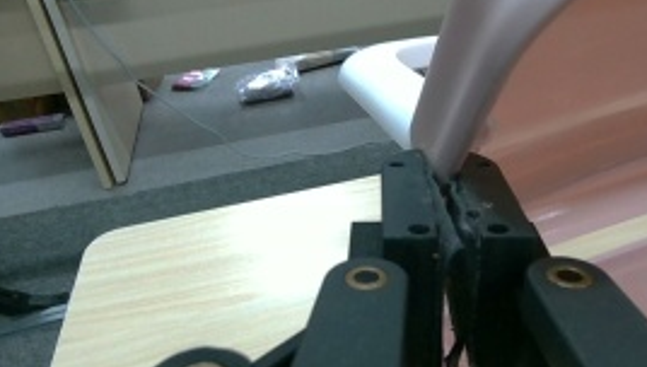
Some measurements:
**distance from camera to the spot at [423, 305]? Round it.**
8 cm

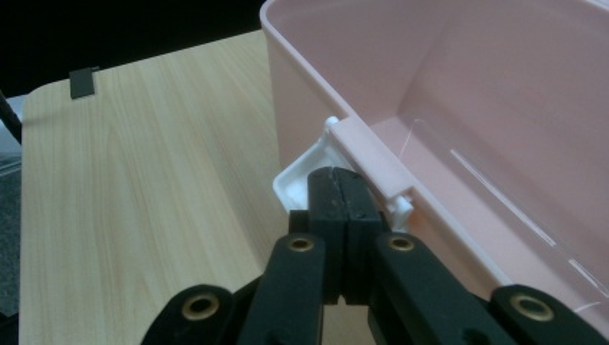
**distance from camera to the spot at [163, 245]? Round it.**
21 cm

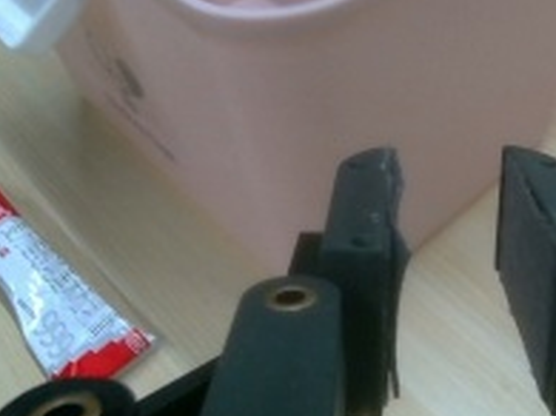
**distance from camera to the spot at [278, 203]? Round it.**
19 cm

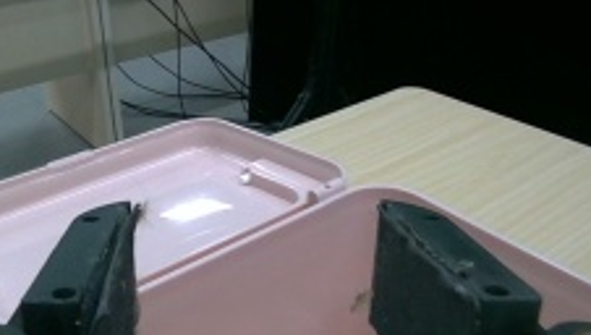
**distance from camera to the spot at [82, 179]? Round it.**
40 cm

